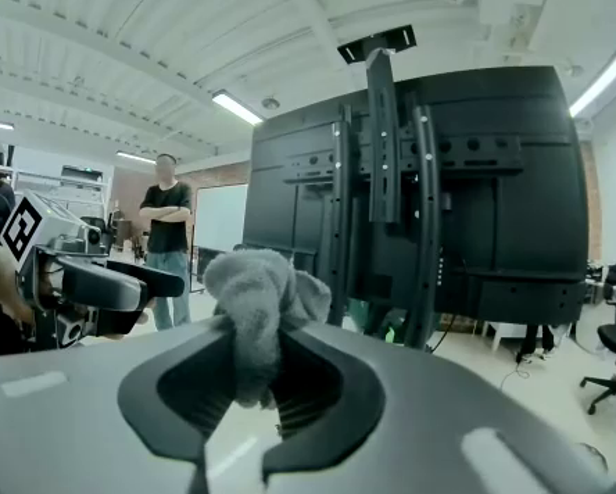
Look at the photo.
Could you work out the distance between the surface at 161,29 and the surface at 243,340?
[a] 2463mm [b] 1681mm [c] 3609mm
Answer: a
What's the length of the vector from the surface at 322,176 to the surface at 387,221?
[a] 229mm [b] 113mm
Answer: a
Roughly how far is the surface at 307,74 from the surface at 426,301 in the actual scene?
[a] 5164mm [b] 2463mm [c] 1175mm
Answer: b
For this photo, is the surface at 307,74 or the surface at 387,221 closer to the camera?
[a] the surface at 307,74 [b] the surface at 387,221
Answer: b
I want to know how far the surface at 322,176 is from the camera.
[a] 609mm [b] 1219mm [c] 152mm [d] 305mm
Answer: a
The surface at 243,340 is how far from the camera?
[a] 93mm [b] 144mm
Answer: a
